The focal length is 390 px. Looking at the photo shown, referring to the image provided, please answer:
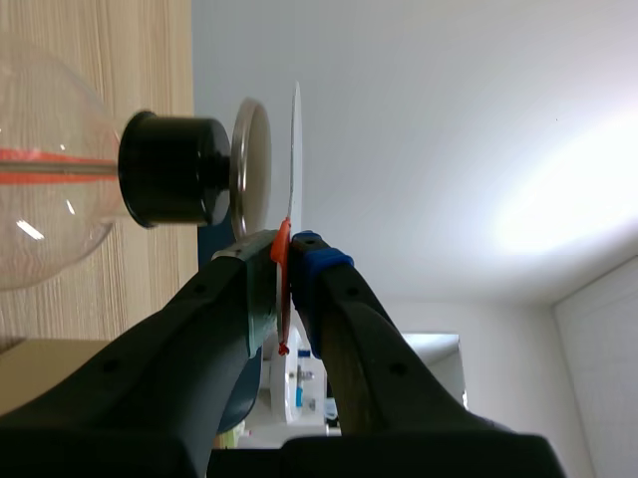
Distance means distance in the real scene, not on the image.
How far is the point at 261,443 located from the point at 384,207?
1.631m

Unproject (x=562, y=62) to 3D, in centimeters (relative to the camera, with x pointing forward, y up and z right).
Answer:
(106.6, 48.6, 66.0)

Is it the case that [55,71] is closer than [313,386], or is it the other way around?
[55,71]

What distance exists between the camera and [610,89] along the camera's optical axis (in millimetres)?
1139

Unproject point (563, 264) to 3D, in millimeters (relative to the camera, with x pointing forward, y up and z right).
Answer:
(2187, -156, 1353)

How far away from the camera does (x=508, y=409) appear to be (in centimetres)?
249.2

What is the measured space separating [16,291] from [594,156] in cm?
168.1

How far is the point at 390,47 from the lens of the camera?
3.408ft

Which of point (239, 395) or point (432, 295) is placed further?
point (432, 295)

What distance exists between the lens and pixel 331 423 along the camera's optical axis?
8.505ft

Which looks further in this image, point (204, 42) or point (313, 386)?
point (313, 386)

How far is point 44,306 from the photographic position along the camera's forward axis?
0.247 metres

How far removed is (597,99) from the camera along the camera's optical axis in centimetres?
117.1

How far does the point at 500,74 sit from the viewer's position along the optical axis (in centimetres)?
110.5

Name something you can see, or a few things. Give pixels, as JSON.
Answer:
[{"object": "metal top plate", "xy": [251, 165]}]

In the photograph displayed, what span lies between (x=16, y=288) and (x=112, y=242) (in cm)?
10.1

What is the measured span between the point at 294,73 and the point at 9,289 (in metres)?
1.030

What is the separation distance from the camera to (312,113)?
4.120 feet
